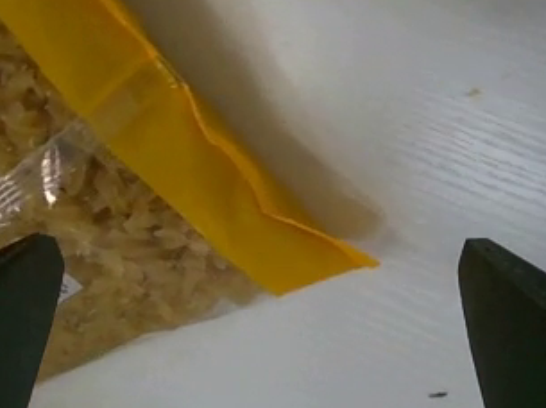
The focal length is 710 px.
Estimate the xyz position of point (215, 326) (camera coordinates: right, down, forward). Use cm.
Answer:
(-2.2, 4.8, 27.8)

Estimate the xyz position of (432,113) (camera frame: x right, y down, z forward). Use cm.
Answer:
(4.7, -2.7, 20.6)

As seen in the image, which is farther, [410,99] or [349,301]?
[349,301]

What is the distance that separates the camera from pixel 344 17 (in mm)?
198

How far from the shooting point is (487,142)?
0.21 metres

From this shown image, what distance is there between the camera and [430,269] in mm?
235

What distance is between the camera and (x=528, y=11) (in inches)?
7.20

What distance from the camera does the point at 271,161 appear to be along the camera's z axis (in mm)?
231

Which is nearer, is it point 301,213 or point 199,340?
point 301,213

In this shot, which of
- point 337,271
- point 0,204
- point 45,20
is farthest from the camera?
point 337,271

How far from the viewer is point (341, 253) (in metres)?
0.23

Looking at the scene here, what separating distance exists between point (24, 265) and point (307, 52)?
0.359 ft

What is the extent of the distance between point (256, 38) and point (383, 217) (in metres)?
0.07

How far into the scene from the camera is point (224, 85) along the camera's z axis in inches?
8.70

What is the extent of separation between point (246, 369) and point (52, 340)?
8.4 cm

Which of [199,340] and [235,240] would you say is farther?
[199,340]

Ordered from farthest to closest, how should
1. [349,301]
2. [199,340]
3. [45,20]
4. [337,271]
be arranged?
[199,340], [349,301], [337,271], [45,20]

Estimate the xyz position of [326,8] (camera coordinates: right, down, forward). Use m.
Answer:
(0.015, -0.056, 0.198)

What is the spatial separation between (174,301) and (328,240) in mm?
51

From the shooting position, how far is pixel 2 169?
0.633 feet

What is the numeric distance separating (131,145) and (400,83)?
0.260ft

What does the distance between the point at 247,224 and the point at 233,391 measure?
0.11 m

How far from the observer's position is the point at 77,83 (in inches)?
7.17
